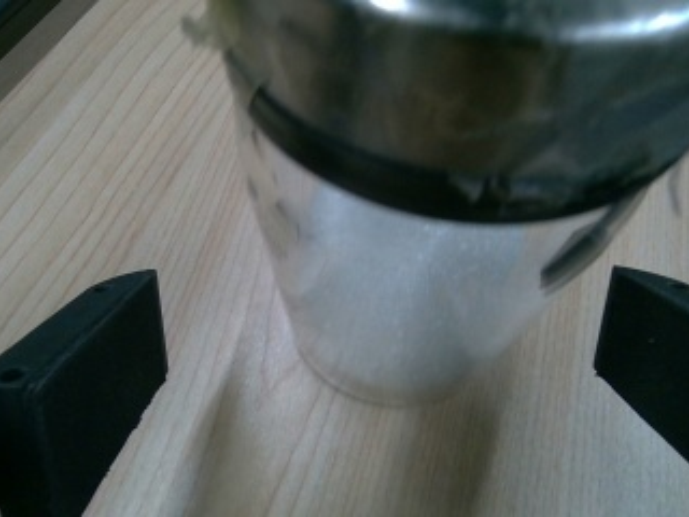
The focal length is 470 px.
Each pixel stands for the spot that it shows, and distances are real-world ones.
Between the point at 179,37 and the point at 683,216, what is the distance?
0.230m

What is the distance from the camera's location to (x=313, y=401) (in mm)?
143

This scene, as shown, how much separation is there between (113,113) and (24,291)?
3.34 inches

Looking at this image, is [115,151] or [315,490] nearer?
[315,490]

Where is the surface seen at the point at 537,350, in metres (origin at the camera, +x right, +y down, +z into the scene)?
(0.062, 0.030, 0.153)

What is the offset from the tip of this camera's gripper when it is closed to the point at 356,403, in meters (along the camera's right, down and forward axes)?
(-0.002, 0.037, 0.029)

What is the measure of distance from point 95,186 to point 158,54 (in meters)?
0.076

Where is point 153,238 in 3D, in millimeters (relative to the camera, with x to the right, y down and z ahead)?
(-68, -7, 164)

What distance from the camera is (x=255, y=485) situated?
131 mm

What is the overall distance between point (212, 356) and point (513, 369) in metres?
0.096

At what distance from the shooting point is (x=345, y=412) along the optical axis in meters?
0.142

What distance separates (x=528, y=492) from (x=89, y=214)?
0.171m

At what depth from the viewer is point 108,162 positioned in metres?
0.181

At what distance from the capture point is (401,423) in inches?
5.55

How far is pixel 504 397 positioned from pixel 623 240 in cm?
8.1

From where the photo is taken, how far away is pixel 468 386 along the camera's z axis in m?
0.147

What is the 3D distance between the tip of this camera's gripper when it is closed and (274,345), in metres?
0.051

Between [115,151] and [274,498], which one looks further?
[115,151]

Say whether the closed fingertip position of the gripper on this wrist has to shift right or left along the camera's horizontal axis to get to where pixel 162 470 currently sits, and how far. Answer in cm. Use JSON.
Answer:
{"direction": "left", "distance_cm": 5.8}

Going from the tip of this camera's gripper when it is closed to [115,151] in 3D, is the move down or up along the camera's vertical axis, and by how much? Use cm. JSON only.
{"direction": "up", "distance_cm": 5.0}

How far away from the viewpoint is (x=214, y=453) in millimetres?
134

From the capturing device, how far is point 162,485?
0.424ft

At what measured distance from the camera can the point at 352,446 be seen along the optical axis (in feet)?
0.451

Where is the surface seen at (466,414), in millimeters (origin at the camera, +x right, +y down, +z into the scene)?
(37, 47, 143)
